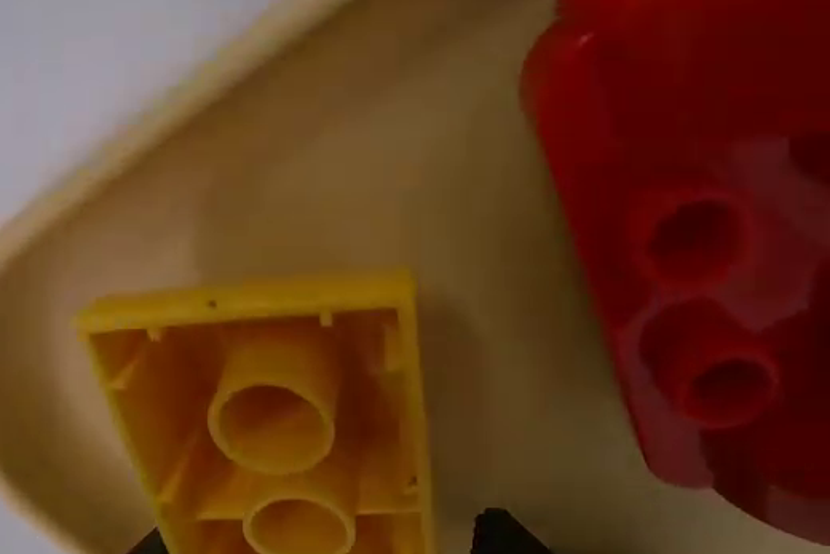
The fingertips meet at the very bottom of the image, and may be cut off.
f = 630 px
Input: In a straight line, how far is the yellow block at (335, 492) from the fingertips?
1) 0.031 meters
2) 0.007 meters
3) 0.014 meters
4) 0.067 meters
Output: 1
